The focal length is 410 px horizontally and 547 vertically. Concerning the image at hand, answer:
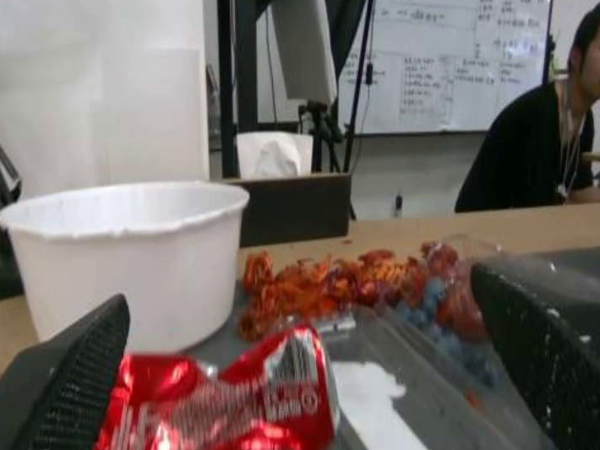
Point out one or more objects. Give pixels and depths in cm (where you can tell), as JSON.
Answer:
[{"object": "clear plastic tray", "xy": [416, 423]}, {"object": "white bowl", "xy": [127, 254], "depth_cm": 29.8}, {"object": "crushed red can", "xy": [213, 409], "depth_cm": 21.2}]

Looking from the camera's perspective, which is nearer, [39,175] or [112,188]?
[112,188]

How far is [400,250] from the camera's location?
2.127 ft

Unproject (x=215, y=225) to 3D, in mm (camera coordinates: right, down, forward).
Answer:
(-71, 0, 341)

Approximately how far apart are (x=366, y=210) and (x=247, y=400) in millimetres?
2733

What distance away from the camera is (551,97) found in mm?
1744

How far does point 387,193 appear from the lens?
2909mm

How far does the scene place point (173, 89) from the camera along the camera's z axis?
0.64 m

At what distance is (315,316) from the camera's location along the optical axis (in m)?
0.40

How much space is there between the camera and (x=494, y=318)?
0.11 m

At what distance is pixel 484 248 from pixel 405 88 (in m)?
2.22

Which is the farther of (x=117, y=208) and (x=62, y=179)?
(x=62, y=179)

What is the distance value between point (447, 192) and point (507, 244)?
2450 millimetres

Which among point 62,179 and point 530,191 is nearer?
point 62,179

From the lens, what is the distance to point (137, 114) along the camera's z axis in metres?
0.63

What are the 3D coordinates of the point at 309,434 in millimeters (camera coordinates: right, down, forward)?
(5, 87, 224)

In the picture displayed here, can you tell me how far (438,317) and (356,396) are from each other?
126 mm

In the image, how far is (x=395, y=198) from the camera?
2928 millimetres
